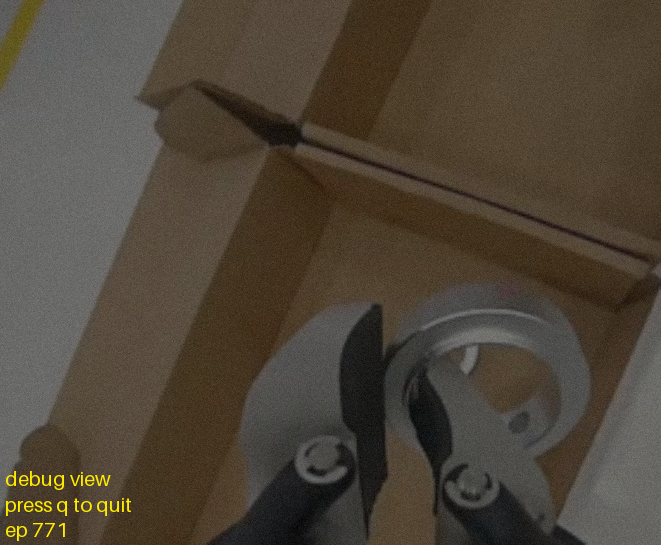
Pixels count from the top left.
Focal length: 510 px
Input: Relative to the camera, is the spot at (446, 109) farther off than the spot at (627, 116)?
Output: yes
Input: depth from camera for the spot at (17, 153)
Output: 62.7 inches or so.
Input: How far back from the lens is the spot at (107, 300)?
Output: About 20.6 inches.
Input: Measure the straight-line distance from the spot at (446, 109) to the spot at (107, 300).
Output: About 14.6 inches apart.
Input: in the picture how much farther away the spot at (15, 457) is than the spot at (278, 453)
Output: Around 49.5 inches, I think.
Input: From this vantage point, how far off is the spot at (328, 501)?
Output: Somewhere near 3.1 inches.
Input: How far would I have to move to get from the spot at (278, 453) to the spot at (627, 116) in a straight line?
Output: I get 12.3 inches.
